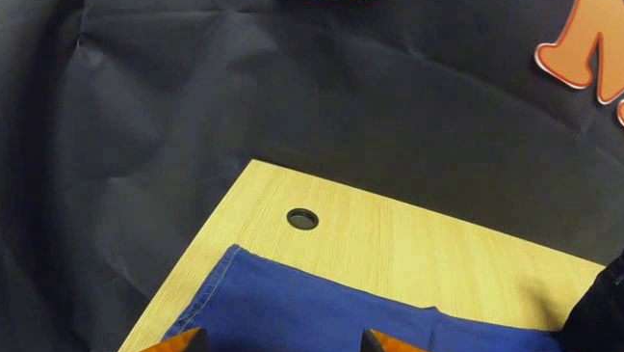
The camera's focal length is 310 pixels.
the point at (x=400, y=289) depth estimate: 16.6 inches
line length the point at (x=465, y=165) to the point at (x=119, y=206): 28.7 inches
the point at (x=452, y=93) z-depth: 17.2 inches
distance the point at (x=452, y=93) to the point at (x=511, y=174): 9.0 inches
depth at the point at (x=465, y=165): 20.8 inches
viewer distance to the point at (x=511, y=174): 20.1 inches
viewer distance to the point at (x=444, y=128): 19.2 inches
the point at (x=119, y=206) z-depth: 23.5 inches
